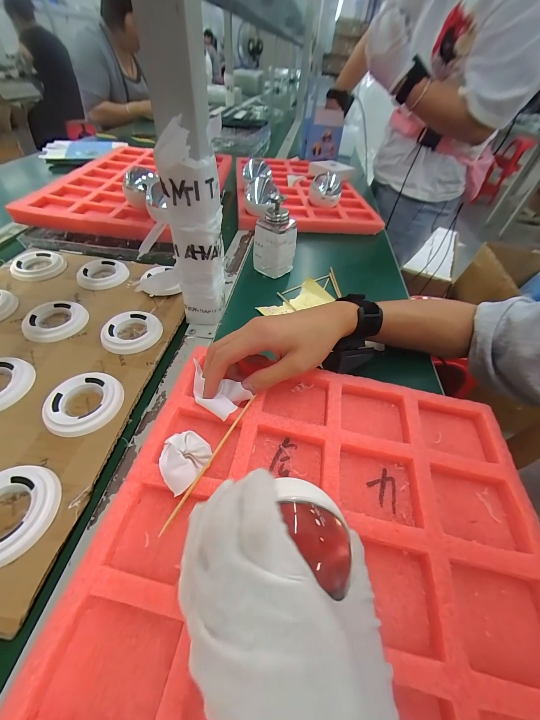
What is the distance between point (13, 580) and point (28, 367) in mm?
204

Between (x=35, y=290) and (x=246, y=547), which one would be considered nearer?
(x=246, y=547)

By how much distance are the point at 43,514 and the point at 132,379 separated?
139 millimetres

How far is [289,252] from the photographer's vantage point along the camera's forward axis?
1.493 ft

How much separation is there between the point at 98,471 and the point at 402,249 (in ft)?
3.167

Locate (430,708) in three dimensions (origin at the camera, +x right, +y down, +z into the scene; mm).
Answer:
(94, 203, 158)

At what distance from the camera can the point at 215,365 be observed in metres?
0.255

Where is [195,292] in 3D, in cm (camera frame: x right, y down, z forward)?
(-9.4, -8.5, 34.1)

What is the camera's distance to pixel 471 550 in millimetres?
199

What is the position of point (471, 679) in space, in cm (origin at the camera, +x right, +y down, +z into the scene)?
(11.8, 18.6, 15.7)

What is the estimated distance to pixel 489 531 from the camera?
0.726 ft

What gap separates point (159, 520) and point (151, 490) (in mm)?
24

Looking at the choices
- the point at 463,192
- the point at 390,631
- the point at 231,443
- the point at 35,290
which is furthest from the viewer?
the point at 463,192

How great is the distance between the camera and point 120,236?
19.86 inches

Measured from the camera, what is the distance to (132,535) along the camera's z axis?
7.96 inches

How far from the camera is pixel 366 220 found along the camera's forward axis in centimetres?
61.8

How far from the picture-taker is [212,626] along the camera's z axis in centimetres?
12.3

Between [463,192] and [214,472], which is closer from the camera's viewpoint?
[214,472]

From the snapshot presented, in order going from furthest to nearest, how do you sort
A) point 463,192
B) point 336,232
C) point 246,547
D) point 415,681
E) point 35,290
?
point 463,192 → point 336,232 → point 35,290 → point 415,681 → point 246,547

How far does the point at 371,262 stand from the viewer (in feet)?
2.197

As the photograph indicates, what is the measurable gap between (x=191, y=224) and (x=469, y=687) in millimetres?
397

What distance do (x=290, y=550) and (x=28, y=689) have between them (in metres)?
0.162

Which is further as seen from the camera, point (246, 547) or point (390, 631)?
point (390, 631)
